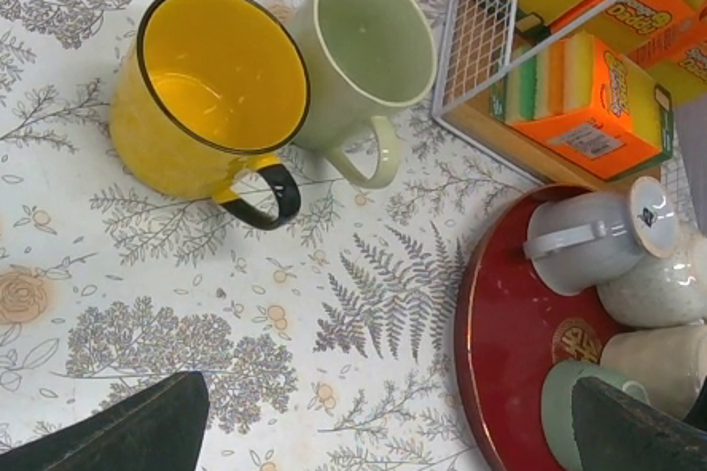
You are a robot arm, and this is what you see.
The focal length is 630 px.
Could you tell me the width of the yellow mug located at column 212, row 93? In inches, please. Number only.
3.4
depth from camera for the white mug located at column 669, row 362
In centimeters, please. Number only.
51.1
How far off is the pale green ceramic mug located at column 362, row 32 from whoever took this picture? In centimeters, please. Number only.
39.8
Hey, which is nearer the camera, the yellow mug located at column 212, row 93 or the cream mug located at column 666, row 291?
yellow mug
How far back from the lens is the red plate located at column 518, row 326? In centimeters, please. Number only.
51.3
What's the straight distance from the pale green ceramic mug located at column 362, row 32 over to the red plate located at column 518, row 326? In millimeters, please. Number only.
255
